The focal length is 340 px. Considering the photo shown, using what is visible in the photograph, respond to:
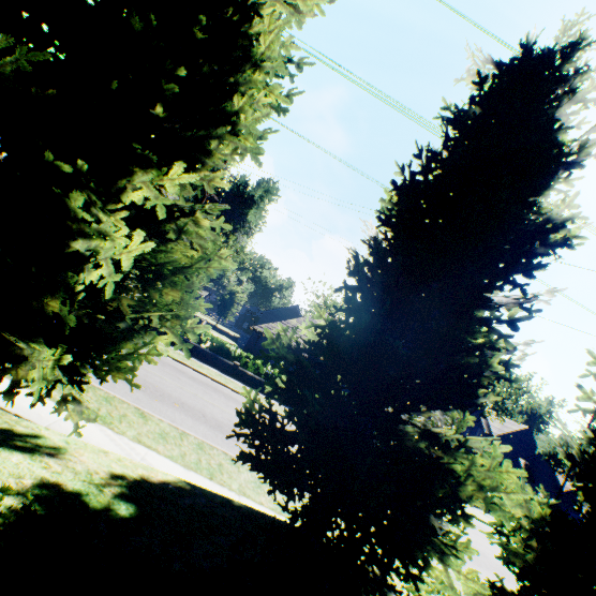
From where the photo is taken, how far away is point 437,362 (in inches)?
167

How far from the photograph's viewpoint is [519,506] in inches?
242

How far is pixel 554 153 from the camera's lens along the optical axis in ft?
16.6

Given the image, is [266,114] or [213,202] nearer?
[266,114]

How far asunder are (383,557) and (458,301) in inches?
125

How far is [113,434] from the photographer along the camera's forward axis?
23.6 ft

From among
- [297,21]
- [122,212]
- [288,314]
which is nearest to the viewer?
[122,212]

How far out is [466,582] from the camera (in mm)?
4022

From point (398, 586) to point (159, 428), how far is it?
20.8 feet

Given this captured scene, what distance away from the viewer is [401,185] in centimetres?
508

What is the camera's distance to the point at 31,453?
405 cm

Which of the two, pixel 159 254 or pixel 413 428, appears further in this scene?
pixel 413 428

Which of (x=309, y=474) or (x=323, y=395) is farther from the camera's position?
(x=323, y=395)

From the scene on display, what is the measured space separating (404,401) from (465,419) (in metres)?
2.11

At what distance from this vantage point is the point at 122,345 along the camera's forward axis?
14.2ft

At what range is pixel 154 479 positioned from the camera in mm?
4711

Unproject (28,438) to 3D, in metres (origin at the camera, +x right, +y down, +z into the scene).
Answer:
(-3.51, 1.84, 4.37)

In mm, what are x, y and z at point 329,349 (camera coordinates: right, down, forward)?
(433, 725, 4728)

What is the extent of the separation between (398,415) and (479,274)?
7.18ft

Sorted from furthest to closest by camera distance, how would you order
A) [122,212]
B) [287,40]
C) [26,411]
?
[26,411] > [287,40] > [122,212]

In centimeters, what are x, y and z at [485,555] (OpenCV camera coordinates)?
(735, 1015, 1321)

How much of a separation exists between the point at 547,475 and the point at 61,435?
62274mm

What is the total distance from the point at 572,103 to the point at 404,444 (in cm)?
556
